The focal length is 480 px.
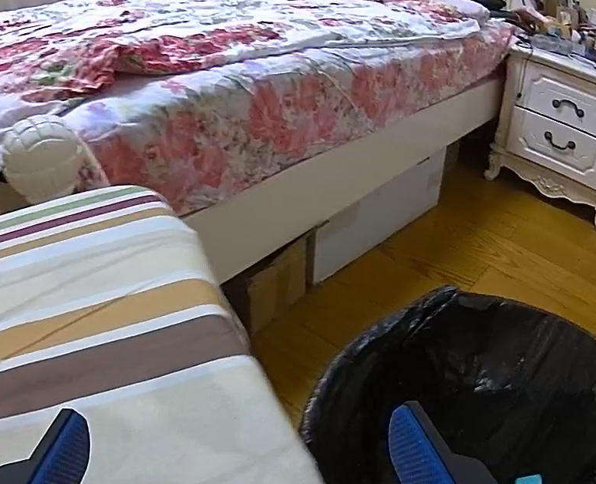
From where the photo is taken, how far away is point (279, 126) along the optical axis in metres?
0.786

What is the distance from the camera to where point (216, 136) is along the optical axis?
687 mm

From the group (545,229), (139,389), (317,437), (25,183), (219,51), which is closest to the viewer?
(139,389)

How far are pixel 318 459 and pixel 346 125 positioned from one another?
2.545 ft

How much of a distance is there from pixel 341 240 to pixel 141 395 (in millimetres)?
1043

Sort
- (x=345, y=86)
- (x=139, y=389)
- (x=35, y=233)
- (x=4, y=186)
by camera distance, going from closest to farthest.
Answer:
(x=139, y=389), (x=35, y=233), (x=4, y=186), (x=345, y=86)

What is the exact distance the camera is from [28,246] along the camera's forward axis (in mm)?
274

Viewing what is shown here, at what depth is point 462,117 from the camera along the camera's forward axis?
142.5cm

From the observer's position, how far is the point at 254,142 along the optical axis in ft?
2.488

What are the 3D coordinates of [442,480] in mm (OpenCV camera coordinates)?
(30, 47, 83)

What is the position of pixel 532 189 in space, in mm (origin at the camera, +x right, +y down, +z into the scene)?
(946, -229, 1735)

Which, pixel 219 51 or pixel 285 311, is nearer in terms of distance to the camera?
pixel 219 51

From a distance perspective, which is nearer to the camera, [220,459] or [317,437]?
[220,459]

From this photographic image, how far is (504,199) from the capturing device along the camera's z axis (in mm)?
1663

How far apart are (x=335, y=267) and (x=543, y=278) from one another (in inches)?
25.42

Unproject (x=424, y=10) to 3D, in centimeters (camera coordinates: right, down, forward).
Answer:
(41.4, -73.4, 133.5)

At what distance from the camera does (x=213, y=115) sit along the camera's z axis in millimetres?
667

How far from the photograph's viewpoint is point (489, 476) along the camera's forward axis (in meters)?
0.082

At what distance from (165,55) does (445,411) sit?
630 mm

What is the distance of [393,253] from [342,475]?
3.587ft

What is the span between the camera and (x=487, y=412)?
0.336m

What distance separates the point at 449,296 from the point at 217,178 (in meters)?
0.479

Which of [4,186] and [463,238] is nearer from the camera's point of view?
[4,186]
